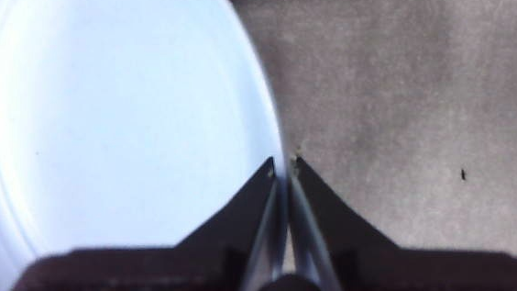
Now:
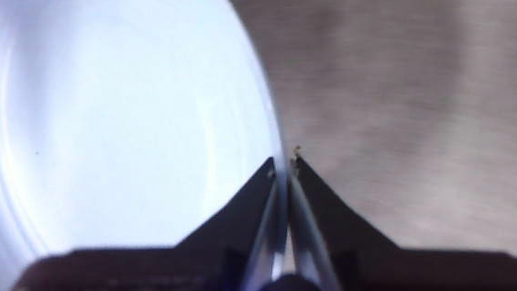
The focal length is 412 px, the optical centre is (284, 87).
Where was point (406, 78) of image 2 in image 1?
[311, 125]
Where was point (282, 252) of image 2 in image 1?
moved
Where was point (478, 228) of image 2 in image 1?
hidden
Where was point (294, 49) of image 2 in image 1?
hidden
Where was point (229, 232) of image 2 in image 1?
on the gripper
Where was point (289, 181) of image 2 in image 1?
on the gripper
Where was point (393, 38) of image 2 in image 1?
[300, 94]
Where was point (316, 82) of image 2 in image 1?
hidden
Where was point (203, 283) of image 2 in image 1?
on the gripper
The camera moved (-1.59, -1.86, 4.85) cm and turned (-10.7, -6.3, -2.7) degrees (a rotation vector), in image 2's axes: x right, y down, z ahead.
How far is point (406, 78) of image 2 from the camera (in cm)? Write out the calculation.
Same point in image 1: (311, 125)
Lens distortion: small
Without the rotation = (311, 125) rotated by (10.7, 6.3, 2.7) degrees = (357, 50)
Parallax in x = 357 − 406 = -49 px
Pixels from centre = 357 − 284 = 73 px
Depth = (focal length × move right − pixels from centre × move ahead) ÷ parallax = (412 × (-1.59) − 73 × 4.85) ÷ (-49) = (-655.08 − 354.05) ÷ (-49) = -1009.13 ÷ (-49) = 20.6 cm
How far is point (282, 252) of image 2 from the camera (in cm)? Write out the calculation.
Same point in image 1: it moved, so can't triangulate
Depth ≈ 11.7 cm
